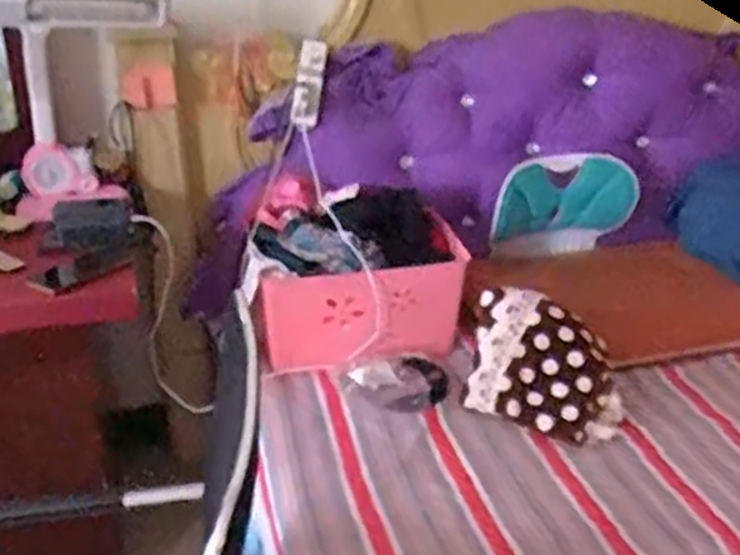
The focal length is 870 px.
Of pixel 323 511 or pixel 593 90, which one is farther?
pixel 593 90

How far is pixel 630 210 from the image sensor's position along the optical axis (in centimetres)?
193.5

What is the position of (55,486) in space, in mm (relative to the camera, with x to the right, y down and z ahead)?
(-568, 378, 1561)

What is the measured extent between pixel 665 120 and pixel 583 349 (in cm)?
74.3

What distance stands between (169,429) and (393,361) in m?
0.45

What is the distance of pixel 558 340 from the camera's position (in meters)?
1.50

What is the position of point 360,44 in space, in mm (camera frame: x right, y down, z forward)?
(-20, -497, 1845)

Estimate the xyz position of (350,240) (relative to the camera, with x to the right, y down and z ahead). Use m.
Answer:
(-0.036, -0.068, 1.589)

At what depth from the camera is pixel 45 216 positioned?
5.382 feet

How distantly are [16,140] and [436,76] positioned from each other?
88.2 centimetres

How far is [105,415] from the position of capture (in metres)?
1.59

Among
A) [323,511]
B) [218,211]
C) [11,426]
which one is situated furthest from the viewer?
[218,211]

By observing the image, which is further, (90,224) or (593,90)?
(593,90)

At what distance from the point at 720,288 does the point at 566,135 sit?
47.2 cm

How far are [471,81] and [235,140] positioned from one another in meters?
0.54

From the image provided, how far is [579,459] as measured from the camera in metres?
1.40

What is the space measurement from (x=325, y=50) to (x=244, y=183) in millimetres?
321

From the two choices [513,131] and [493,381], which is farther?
[513,131]

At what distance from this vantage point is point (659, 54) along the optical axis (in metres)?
1.93

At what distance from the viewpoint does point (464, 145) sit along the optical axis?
1924mm

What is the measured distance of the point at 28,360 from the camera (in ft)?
4.77

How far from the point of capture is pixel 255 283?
1.56 meters

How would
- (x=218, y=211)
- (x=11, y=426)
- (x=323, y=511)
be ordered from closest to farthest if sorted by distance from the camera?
(x=323, y=511) → (x=11, y=426) → (x=218, y=211)
